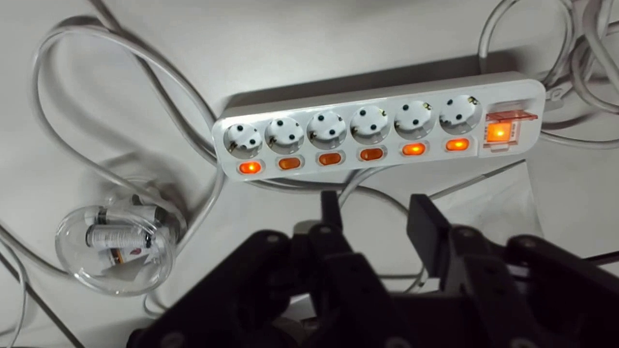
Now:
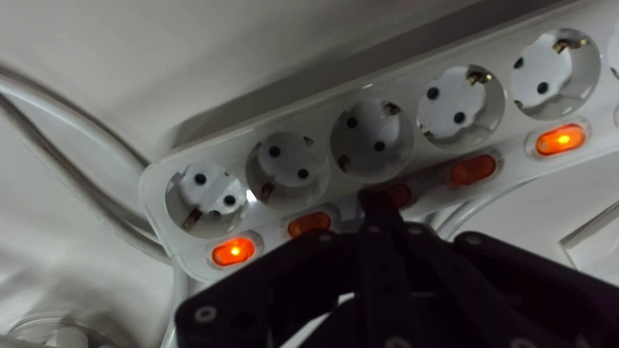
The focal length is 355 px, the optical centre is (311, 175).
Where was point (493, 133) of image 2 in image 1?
[383, 140]
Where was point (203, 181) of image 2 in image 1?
[241, 129]
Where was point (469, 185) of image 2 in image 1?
[369, 160]
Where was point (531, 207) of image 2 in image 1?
[410, 178]
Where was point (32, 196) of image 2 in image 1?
[147, 115]
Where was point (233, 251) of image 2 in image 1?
[250, 167]
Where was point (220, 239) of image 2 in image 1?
[245, 160]
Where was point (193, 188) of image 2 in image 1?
[235, 132]
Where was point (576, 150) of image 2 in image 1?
[420, 155]
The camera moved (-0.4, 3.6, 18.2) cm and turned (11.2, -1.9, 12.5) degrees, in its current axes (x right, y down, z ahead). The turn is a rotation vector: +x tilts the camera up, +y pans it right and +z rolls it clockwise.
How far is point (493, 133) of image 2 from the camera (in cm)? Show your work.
Same point in image 1: (383, 140)
Lens distortion: small
With the camera's turn undone = (383, 140) rotated by (-11.2, 1.9, -12.5) degrees = (393, 193)
Shift in x = 393 - 493 = -100 px
Pixels from centre = 393 - 311 = 82 px
Depth = (focal length * move right - pixels from centre * move ahead) / shift = (355 * (-0.4) - 82 * 18.2) / (-100) = (-142 - 1492.4) / (-100) = -1634.4 / (-100) = 16.3 cm
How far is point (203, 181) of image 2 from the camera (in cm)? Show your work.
Same point in image 1: (241, 129)
Lens distortion: small
With the camera's turn undone = (241, 129) rotated by (-11.2, 1.9, -12.5) degrees = (253, 213)
Shift in x = 253 - 203 = 50 px
Pixels from centre = 253 - 311 = -58 px
Depth = (focal length * move right - pixels from centre * move ahead) / shift = (355 * (-0.4) - (-58) * 18.2) / 50 = (-142 - (-1055.6)) / 50 = 913.6 / 50 = 18.3 cm
